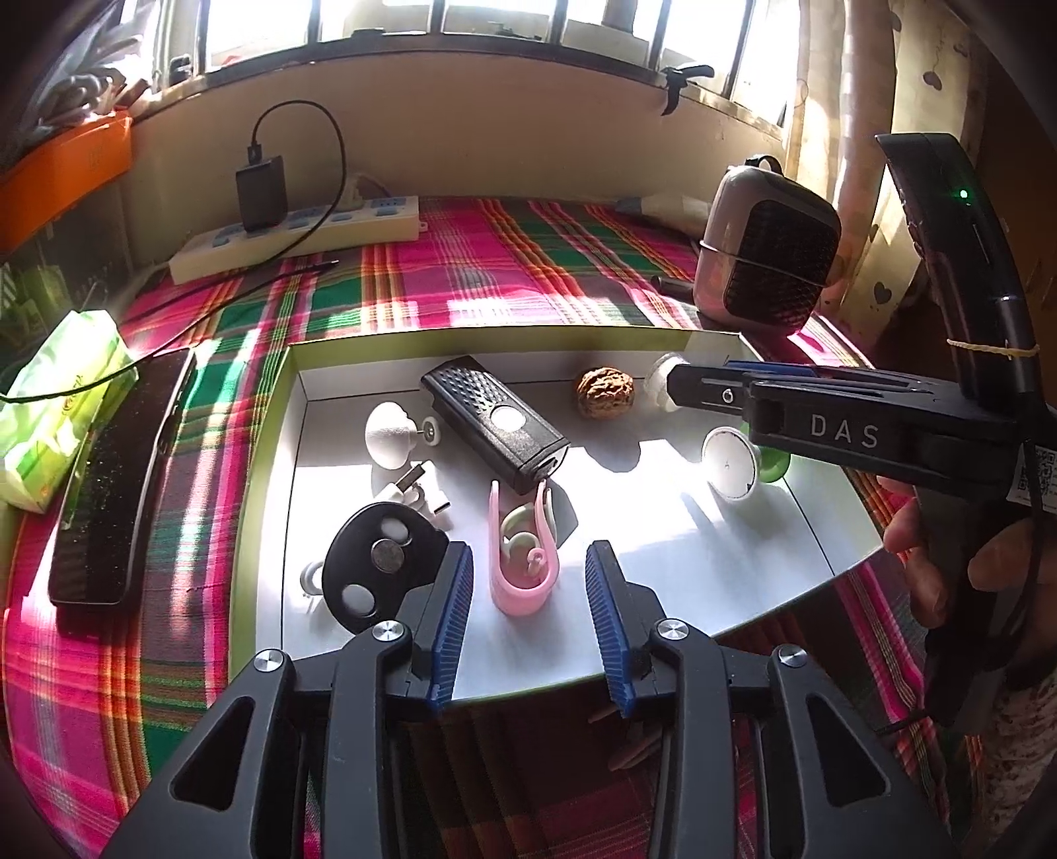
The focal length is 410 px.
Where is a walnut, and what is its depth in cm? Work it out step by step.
Pixel: (605, 390)
Edges: (575, 393), (634, 393)
Apparent span = 634 - 575 = 59 px
Physical span ≈ 2.8 cm
Distance = focal length · physical span / apparent span = 410 · 2.8 / 59 = 19.5 cm
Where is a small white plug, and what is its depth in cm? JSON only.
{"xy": [413, 489], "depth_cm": 15.1}
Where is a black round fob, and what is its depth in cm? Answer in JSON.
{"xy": [372, 567], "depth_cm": 11.2}
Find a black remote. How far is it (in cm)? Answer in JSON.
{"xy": [496, 423], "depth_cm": 15.7}
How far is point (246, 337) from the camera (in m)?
0.211
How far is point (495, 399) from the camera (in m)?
0.165
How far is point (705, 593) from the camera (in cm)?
14.4
